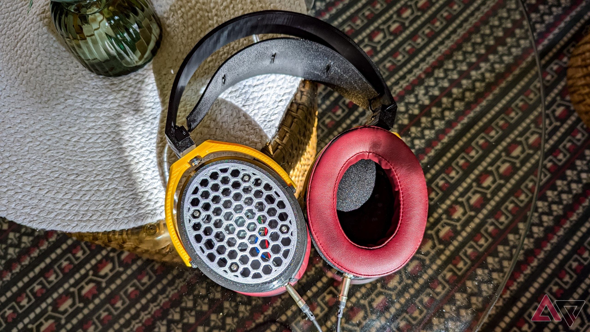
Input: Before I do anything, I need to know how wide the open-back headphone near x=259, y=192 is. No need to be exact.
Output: 18 centimetres
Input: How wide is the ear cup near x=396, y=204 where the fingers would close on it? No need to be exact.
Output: 9 centimetres
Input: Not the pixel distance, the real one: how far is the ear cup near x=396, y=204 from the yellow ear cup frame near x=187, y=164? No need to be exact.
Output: 15 centimetres
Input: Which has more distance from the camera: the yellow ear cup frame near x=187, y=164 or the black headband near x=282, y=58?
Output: the black headband
